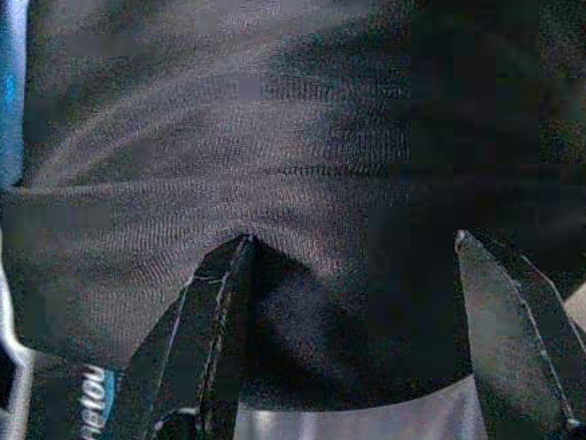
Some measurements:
What depth does the camera see point (x=339, y=133) at? About 10.8 cm
What depth does the camera see point (x=97, y=0) at? About 16.1 cm
What depth does the camera see point (x=128, y=315) at? About 12.2 cm
What depth does the camera see point (x=286, y=132) at? About 11.0 cm
What depth does the camera see point (x=514, y=305) at? About 8.3 cm
What depth does the camera see point (x=283, y=271) at? About 10.6 cm
